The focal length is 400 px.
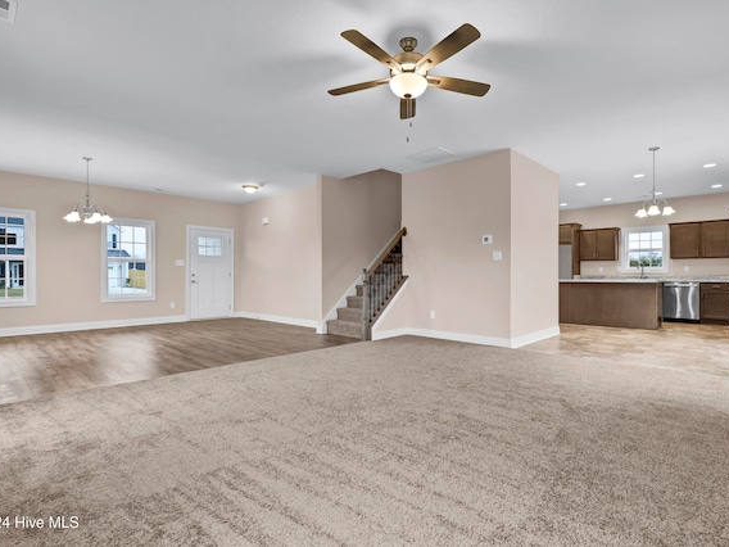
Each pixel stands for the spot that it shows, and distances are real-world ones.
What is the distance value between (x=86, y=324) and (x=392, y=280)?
5536mm

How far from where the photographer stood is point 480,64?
3.21 meters

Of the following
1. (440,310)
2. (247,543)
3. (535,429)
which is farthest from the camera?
(440,310)

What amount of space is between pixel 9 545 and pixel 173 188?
23.6 ft

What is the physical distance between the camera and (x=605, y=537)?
1.48 m

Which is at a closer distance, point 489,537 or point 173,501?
point 489,537

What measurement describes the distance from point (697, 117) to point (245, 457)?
5385 millimetres

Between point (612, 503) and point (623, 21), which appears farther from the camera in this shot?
point (623, 21)

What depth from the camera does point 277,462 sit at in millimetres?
2113

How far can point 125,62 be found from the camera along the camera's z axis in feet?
10.6

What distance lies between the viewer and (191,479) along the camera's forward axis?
1.95m

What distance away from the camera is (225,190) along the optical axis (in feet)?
26.4

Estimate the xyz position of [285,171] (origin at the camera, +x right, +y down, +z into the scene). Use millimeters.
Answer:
(-1297, -1684, 6618)

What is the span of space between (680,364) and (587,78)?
10.8 ft

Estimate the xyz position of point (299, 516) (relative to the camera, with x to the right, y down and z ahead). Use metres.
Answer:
(-0.26, 0.99, 1.64)

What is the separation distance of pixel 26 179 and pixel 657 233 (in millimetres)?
12538

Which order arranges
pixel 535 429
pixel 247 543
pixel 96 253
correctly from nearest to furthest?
1. pixel 247 543
2. pixel 535 429
3. pixel 96 253

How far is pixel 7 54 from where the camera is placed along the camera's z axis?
3.12 metres

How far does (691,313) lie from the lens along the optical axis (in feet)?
26.4

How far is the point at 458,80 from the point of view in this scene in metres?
2.93

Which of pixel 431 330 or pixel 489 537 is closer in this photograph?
pixel 489 537

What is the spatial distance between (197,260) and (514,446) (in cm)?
801

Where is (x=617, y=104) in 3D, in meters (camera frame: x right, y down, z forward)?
(2.51, -1.67, 3.89)
